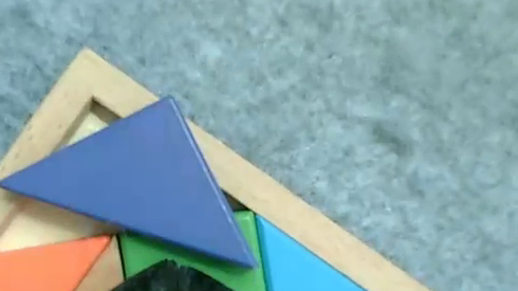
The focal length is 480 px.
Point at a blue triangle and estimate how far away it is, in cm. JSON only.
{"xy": [139, 176], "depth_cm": 11.3}
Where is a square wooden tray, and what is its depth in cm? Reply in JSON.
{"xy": [92, 95], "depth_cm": 12.2}
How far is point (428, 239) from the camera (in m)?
0.134
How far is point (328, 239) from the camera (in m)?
0.124
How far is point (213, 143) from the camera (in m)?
0.124
